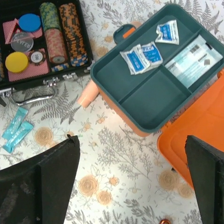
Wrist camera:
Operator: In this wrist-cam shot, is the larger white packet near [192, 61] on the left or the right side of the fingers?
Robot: Right.
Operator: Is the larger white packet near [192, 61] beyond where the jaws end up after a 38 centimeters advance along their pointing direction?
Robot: No.
